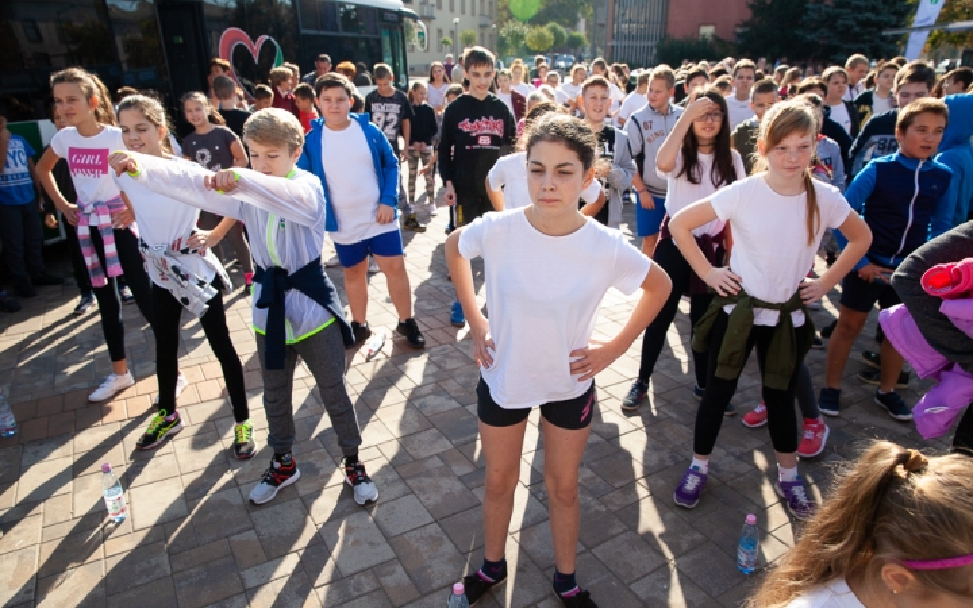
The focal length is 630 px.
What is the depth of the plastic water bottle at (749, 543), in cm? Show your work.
Endpoints: (752, 513), (744, 574)
Actual size ≈ 27.0 cm
Size in pixels = √((752 − 744)² + (574 − 513)²) = 62 px
Depth = focal length × actual size / size in pixels = 630 × 27.0 / 62 = 274.4 cm
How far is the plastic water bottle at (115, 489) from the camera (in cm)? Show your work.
Endpoints: (107, 463), (119, 522)
Actual size ≈ 30.6 cm
Size in pixels = √((119 − 107)² + (522 − 463)²) = 60 px
Depth = focal length × actual size / size in pixels = 630 × 30.6 / 60 = 321.3 cm
